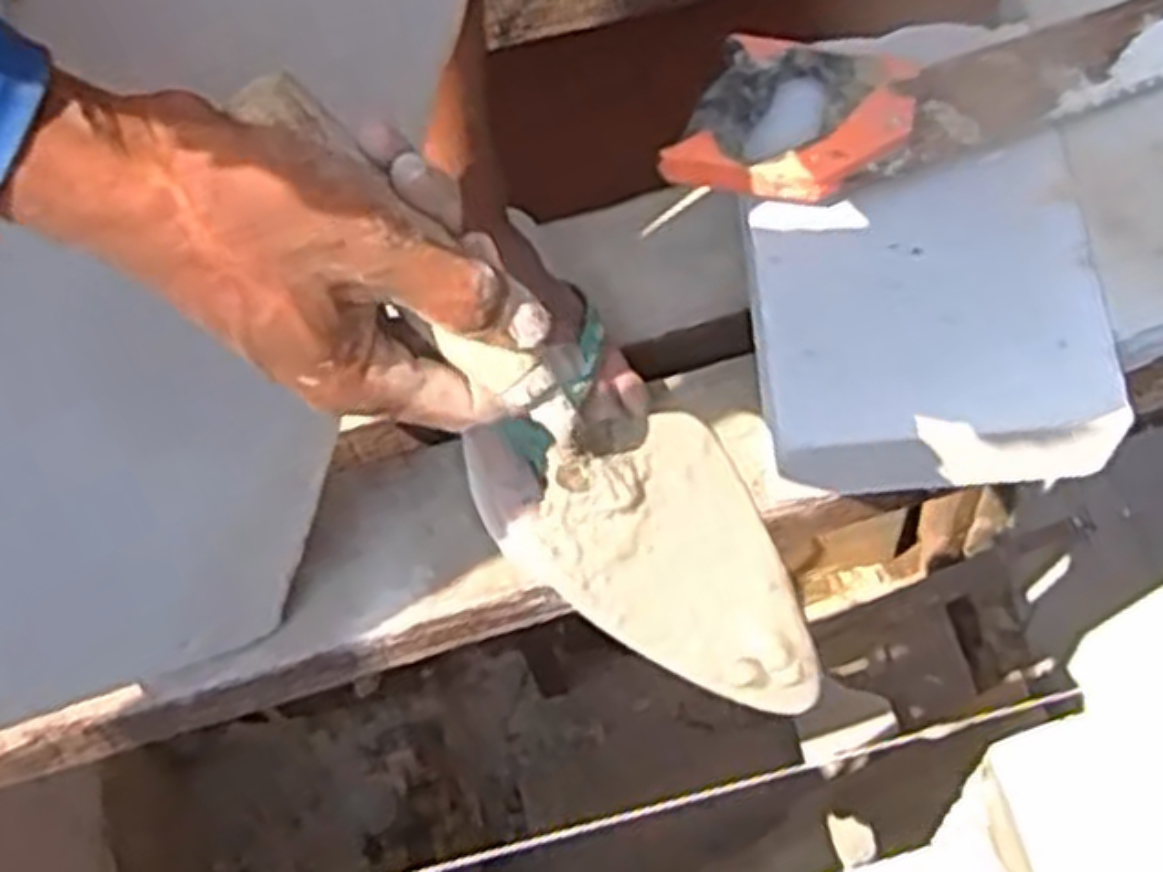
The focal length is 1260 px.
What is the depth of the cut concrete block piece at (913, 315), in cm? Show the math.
Opposite edges: (757, 377), (1105, 299)
Real span ≈ 21.3 cm
Span in pixels = √((1105 − 757)² + (377 − 299)²) = 357 px
Depth = focal length × real span / span in pixels = 1260 × 21.3 / 357 = 75.2 cm
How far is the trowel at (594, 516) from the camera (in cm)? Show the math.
Opposite edges: (230, 108), (825, 678)
Real span ≈ 29.1 cm
Span in pixels = √((825 − 230)² + (678 − 108)²) = 824 px
Depth = focal length × real span / span in pixels = 1260 × 29.1 / 824 = 44.5 cm
